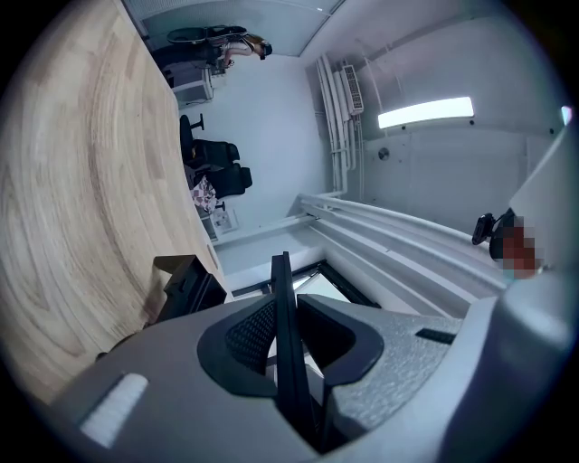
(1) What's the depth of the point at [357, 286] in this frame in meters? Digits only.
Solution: 1.36
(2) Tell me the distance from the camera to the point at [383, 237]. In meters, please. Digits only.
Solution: 1.14
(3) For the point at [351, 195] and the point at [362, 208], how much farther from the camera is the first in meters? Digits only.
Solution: 1.37
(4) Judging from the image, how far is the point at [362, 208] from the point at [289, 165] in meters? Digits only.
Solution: 1.71
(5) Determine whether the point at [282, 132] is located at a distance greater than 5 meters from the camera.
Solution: No
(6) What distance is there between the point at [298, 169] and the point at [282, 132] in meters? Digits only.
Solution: 0.76
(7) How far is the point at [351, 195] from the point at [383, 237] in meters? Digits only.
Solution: 1.76
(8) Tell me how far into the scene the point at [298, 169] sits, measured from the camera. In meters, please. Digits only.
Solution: 2.55
